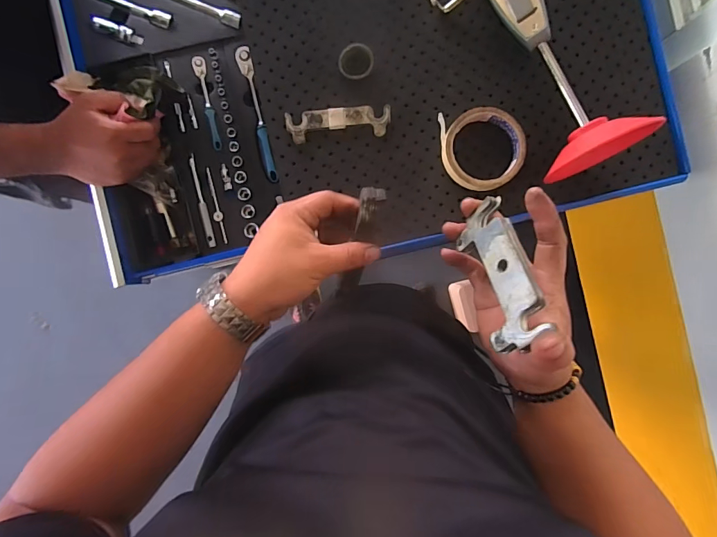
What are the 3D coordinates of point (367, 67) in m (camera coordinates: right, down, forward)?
(0.010, -0.228, 0.450)

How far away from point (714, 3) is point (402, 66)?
14.69 inches

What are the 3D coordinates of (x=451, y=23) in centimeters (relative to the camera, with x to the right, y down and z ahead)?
(10.9, -28.7, 46.7)

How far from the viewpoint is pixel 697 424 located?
0.592 m

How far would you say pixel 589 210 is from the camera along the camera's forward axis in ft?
2.468

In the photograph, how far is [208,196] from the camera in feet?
1.799

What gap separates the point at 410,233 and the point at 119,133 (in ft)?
1.149

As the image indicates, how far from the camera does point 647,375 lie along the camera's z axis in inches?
26.48

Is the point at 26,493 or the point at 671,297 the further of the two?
the point at 671,297

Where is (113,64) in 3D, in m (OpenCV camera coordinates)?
(-0.333, -0.277, 0.541)

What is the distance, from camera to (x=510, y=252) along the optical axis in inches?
11.88

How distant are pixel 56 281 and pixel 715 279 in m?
2.116

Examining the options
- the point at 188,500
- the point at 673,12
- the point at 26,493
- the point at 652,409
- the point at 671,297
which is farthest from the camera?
the point at 652,409

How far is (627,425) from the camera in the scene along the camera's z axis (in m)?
0.749

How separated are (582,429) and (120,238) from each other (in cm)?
56.7

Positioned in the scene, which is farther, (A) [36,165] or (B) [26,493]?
(A) [36,165]

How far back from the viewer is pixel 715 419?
0.559 m

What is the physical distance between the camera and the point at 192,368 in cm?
32.8

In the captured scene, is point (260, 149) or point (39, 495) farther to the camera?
point (260, 149)

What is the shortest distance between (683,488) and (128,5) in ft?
3.601

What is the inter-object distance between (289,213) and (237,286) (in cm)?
7.2

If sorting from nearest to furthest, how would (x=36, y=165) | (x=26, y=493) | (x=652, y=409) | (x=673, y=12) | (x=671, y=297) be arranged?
(x=26, y=493)
(x=36, y=165)
(x=673, y=12)
(x=671, y=297)
(x=652, y=409)

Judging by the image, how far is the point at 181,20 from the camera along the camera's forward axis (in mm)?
547
